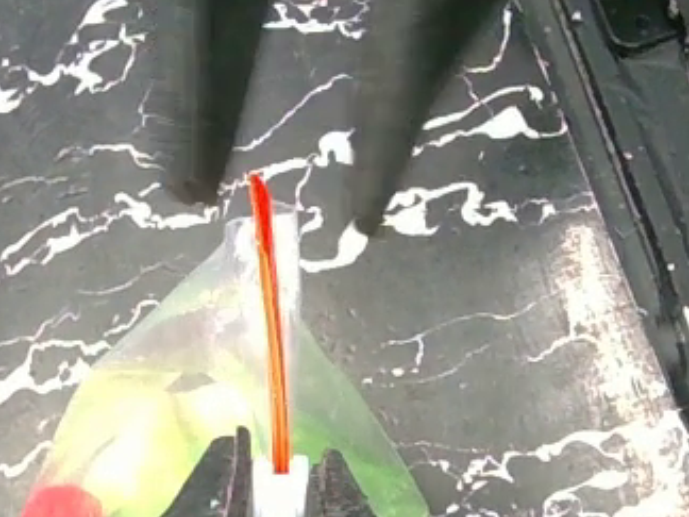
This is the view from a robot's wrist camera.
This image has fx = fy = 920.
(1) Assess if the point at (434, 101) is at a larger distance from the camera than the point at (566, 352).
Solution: No.
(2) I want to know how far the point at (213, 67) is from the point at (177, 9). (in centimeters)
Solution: Roughly 1 cm.
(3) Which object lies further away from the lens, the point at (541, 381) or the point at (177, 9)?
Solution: The point at (541, 381).
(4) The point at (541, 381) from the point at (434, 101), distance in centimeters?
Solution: Roughly 26 cm.
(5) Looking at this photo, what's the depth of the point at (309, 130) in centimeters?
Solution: Roughly 44 cm.
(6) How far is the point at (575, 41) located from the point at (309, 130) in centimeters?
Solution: Roughly 13 cm.
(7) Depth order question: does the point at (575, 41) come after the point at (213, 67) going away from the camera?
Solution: Yes.
